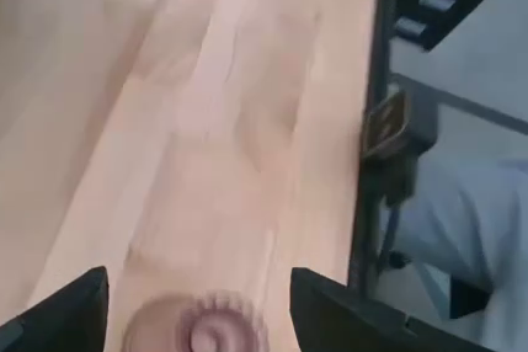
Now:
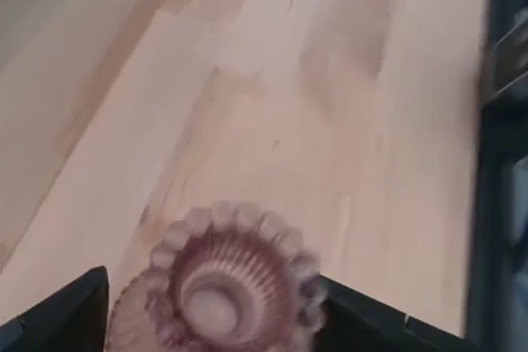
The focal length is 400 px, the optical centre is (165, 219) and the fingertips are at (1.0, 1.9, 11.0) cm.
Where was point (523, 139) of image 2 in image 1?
[382, 188]
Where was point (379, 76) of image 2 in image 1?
[293, 134]
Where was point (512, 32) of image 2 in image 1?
[379, 108]
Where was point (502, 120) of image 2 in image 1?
[371, 170]
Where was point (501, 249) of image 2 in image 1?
[370, 261]
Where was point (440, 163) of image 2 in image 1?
[333, 201]
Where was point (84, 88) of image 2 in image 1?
[75, 147]
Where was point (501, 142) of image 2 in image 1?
[371, 186]
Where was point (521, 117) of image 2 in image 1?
[381, 170]
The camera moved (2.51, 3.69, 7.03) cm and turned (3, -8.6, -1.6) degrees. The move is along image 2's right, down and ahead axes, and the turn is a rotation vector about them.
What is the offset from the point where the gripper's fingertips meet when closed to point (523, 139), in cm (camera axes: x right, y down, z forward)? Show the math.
In image 1: (382, 188)
Lens distortion: small
Without the rotation = (382, 188) rotated by (-3, 8.6, 1.6) degrees = (467, 215)
Shift in y = 215 − 139 = 76 px
Pixels from centre = 215 − 219 = -4 px
Depth = (focal length × move down − pixels from centre × move ahead) / shift = (400 × 3.69 − (-4) × 7.03) / 76 = (1476 − (-28.12)) / 76 = 1504.12 / 76 = 19.8 cm
Right of the camera ≈ 18.0 cm
Down from the camera ≈ -4.0 cm
Offset = (right, down, depth) − fingertips = (18.0, -4.0, 19.8) − (1.0, 1.9, 11.0) = (17.0, -5.9, 8.8) cm
If I closed now, would that point be between the fingertips? no
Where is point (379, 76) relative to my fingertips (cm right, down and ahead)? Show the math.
In image 1: (293, 134)
Lens distortion: small
Without the rotation = (293, 134) rotated by (-3, 8.6, 1.6) degrees = (364, 156)
Shift in y = 156 − 76 = 80 px
Pixels from centre = 156 − 219 = -63 px
Depth = (focal length × move down − pixels from centre × move ahead) / shift = (400 × 3.69 − (-63) × 7.03) / 80 = (1476 − (-442.89)) / 80 = 1918.89 / 80 = 24.0 cm
Right of the camera ≈ 13.0 cm
Down from the camera ≈ -8.7 cm
Offset = (right, down, depth) − fingertips = (13.0, -8.7, 24.0) − (1.0, 1.9, 11.0) = (12.0, -10.6, 13.0) cm
If I closed now, would that point be between the fingertips? no
